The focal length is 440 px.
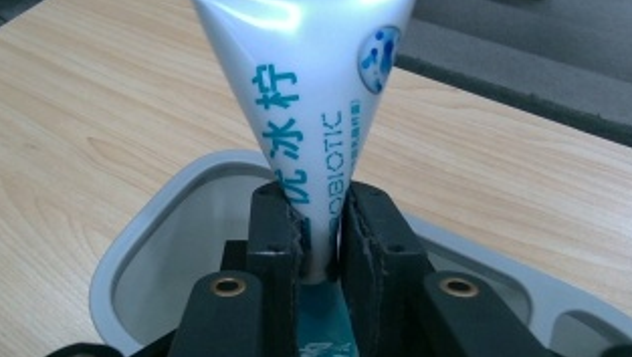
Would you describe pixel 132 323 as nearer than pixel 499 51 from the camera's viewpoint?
Yes

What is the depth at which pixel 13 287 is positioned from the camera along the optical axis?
222 millimetres

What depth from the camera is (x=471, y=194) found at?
0.291 meters

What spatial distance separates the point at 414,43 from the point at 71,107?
120.4cm

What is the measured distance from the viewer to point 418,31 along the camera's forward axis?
4.585 feet

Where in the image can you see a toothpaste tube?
(309, 77)

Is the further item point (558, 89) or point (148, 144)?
point (558, 89)

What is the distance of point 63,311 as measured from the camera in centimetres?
21.7

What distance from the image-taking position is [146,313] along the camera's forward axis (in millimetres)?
141

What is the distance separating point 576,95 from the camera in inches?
49.79

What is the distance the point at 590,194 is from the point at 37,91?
396mm

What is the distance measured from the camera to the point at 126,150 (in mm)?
288

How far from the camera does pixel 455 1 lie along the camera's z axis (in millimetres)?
1519

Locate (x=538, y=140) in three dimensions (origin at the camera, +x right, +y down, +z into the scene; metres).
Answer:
(0.157, -0.027, 0.327)

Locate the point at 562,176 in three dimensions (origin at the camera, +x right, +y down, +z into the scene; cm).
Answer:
(16.3, -0.1, 30.7)

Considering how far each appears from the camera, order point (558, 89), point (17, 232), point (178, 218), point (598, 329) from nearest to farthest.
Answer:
point (598, 329) → point (178, 218) → point (17, 232) → point (558, 89)

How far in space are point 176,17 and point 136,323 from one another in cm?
32.4

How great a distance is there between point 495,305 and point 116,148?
277 mm
